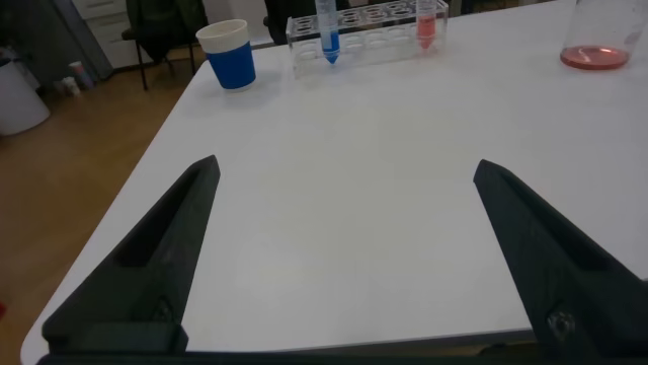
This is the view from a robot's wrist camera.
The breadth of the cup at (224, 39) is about 2.5in.
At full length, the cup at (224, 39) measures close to 4.1in.
